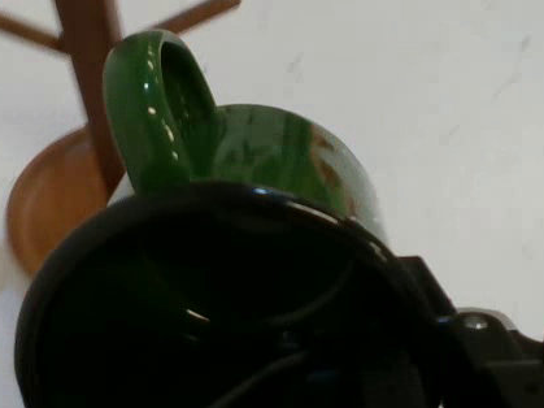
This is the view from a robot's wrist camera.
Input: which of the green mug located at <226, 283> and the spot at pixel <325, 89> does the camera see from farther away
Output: The spot at pixel <325, 89>
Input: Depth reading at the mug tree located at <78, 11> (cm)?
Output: 32.8 centimeters
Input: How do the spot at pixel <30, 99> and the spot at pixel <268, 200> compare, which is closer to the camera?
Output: The spot at pixel <268, 200>
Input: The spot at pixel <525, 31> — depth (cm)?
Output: 56.9 centimeters
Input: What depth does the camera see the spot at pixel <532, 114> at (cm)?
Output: 51.5 centimeters
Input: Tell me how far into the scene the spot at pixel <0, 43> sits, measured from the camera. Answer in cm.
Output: 58.2 centimeters
